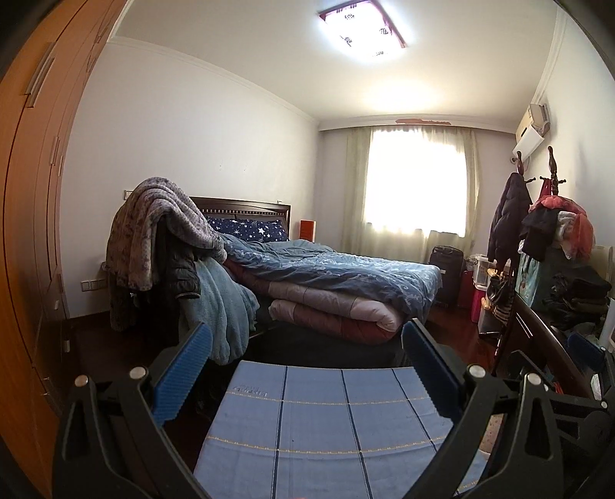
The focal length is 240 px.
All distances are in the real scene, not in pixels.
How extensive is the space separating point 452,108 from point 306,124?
2.272 m

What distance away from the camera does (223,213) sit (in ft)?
7.946

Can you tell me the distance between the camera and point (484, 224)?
2503 mm

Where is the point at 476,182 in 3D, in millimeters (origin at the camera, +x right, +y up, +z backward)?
(2261, 978, -2489)

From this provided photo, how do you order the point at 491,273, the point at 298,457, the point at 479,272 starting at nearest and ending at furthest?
the point at 298,457
the point at 491,273
the point at 479,272

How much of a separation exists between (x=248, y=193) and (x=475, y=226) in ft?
9.797

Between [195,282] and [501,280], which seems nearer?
[195,282]

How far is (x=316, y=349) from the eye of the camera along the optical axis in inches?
35.27

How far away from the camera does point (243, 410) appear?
17.72 inches

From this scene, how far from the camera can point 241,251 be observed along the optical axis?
1.268 meters

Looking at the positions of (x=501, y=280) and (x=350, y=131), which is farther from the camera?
(x=350, y=131)

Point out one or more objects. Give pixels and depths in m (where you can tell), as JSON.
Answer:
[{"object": "blue checked cloth", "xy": [327, 426], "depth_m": 0.423}, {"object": "orange wardrobe", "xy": [27, 230]}, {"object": "bed", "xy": [327, 284], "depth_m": 0.919}]

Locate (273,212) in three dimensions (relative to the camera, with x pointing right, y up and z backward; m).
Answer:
(-0.464, 0.567, -3.096)

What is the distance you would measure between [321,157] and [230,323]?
11.722 ft

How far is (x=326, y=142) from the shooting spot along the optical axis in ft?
12.169

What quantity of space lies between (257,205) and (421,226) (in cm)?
221.6

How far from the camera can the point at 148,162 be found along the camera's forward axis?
162.2 centimetres

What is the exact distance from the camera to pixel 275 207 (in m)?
3.116
